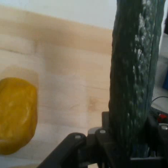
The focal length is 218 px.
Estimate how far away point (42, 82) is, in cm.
31.5
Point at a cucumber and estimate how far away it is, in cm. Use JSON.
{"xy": [134, 72], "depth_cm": 13.9}
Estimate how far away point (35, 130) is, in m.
0.301
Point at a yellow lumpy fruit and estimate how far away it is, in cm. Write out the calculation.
Position in the image: (11, 115)
Edge pixels: (7, 154), (15, 77)
Size in the image = √((15 − 7)² + (154 − 77)²) = 77 px
Real size ≈ 9.4 cm
Distance from the camera = focal length × real size ÷ size in the image = 218 × 9.4 ÷ 77 = 26.6 cm
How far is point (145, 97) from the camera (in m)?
0.144
